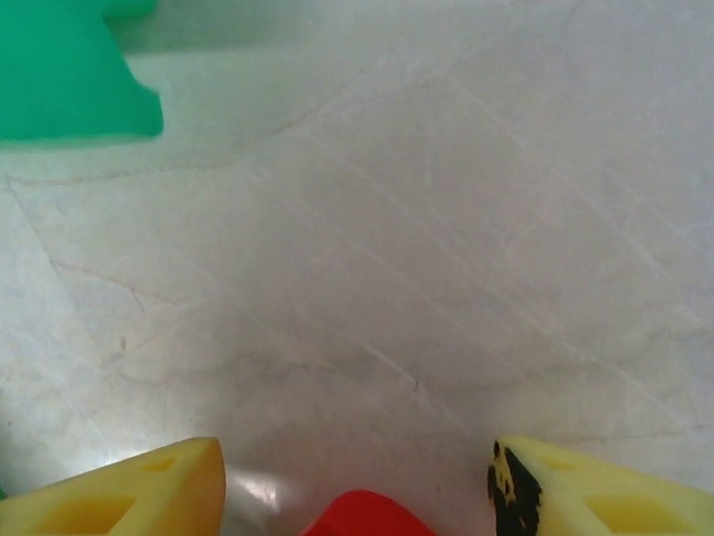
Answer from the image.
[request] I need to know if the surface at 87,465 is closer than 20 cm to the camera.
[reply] yes
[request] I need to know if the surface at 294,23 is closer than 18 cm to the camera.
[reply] yes
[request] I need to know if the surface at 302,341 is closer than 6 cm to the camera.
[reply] no
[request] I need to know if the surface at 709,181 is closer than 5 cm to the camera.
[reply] no
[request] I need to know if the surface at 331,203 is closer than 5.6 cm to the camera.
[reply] no
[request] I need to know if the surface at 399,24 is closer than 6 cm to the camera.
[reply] no
